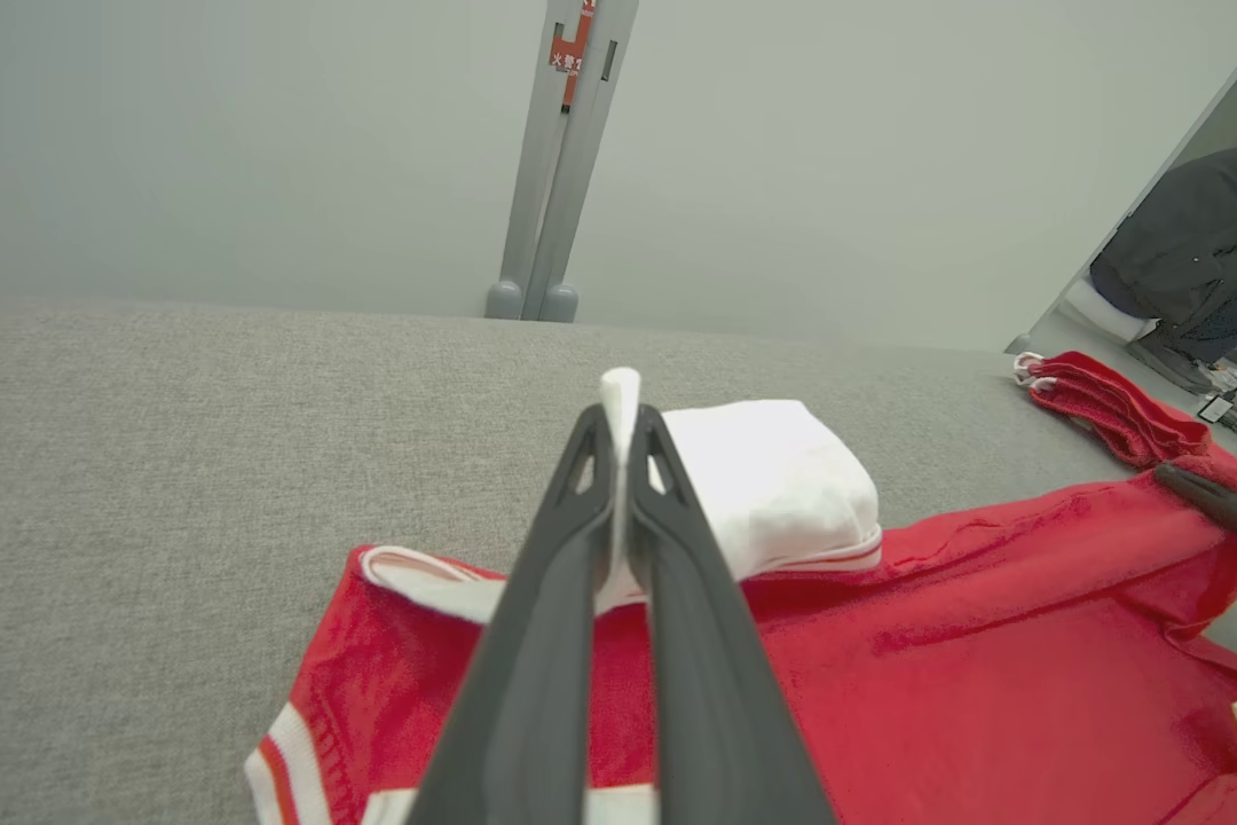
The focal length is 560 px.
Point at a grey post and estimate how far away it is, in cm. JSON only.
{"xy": [564, 160], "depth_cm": 57.2}
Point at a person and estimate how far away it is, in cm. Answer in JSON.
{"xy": [1220, 252], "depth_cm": 169.9}
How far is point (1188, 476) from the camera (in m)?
0.28
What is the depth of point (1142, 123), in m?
0.78
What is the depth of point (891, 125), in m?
0.66
